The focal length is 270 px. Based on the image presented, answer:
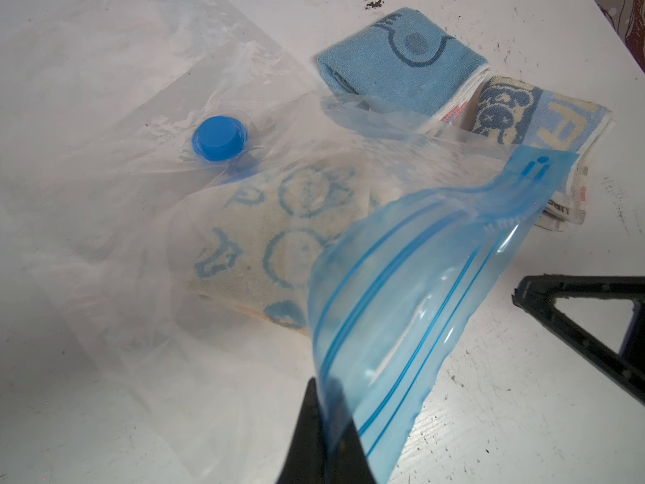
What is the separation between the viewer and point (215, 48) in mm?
299

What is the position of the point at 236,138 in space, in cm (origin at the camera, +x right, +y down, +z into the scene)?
(-8.2, -9.3, 25.7)

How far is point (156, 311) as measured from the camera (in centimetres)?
23.0

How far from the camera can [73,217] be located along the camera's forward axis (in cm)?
24.1

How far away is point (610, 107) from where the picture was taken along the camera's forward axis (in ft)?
1.130

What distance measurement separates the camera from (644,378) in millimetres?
115

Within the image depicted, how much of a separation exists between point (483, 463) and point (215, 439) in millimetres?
222

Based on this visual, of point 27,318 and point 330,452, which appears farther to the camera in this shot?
point 27,318

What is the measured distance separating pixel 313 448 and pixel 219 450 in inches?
7.71

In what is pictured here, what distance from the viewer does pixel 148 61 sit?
11.25 inches

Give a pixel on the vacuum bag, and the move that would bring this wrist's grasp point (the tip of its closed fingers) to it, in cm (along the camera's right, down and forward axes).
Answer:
(105, 146), offset (-20.9, -13.4, 16.2)

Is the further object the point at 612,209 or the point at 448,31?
the point at 448,31

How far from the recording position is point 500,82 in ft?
0.962

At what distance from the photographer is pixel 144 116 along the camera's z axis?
270 millimetres

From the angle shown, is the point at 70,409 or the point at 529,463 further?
the point at 529,463

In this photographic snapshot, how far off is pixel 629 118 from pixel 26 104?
684mm

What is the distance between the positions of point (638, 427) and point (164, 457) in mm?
415

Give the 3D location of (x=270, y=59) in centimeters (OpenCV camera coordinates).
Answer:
(-5.8, -19.4, 30.4)
